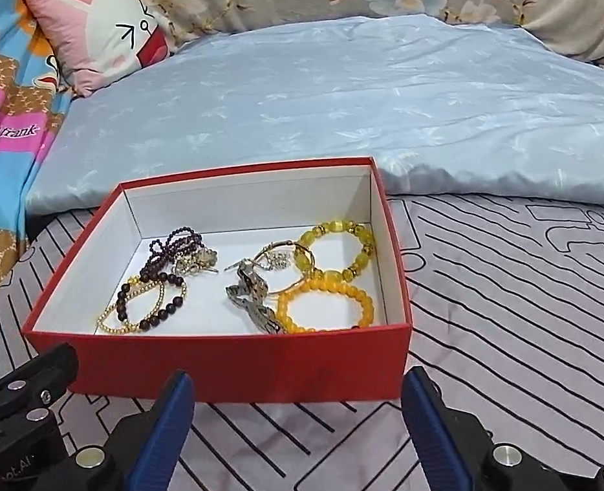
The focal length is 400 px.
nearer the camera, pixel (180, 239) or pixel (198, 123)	Pixel (180, 239).
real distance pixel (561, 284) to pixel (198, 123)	0.455 m.
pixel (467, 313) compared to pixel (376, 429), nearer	Pixel (376, 429).
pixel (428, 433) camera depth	0.088 m.
